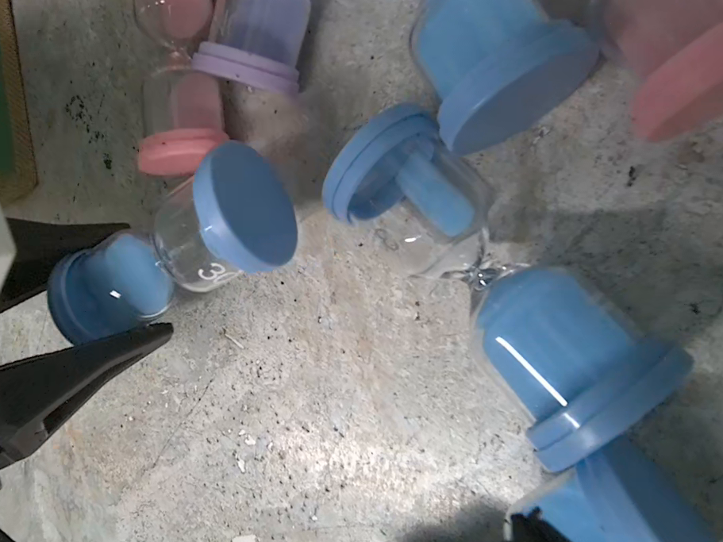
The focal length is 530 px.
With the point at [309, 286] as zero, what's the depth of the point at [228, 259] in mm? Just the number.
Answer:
-48
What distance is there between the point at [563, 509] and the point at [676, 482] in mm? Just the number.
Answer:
33
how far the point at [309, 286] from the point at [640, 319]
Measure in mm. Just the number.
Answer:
112
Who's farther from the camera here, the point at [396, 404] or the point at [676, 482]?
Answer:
point at [396, 404]
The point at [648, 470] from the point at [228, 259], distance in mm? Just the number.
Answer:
128
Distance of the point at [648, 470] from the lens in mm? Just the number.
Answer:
160
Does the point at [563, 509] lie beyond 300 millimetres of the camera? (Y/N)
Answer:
N
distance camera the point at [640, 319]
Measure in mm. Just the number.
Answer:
182
